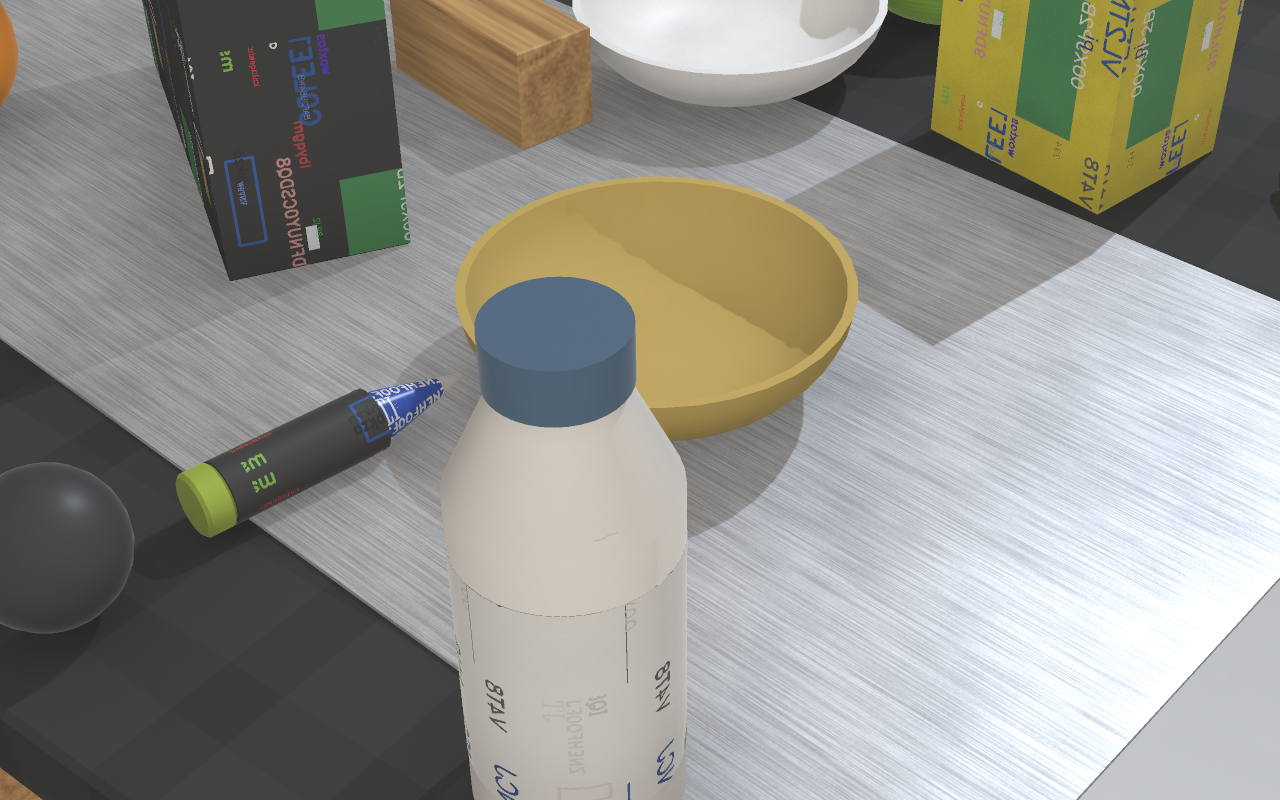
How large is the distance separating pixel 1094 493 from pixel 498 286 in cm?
18.2

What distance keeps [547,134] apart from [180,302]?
5.80 inches

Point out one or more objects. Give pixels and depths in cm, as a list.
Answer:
- marker (301, 453): 48.6 cm
- block (500, 62): 62.4 cm

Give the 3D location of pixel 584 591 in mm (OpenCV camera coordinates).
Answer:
(-11, 37, 347)

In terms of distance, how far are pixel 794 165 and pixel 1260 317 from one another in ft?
0.540

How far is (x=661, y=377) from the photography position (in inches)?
20.80

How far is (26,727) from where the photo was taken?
434 mm

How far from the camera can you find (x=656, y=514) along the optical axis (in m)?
0.349

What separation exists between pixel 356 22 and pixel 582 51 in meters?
0.114

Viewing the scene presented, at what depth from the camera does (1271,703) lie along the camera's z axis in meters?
1.665

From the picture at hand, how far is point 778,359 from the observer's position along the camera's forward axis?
0.530m

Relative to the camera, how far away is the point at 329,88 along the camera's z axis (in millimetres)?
549

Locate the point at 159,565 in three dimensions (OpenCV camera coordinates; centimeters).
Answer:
(-12.6, 4.4, 47.7)

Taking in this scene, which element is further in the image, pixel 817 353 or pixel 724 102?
pixel 724 102

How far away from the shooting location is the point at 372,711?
0.436m

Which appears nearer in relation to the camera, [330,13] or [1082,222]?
[330,13]

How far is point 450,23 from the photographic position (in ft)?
2.101

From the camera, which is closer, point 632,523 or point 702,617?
point 632,523
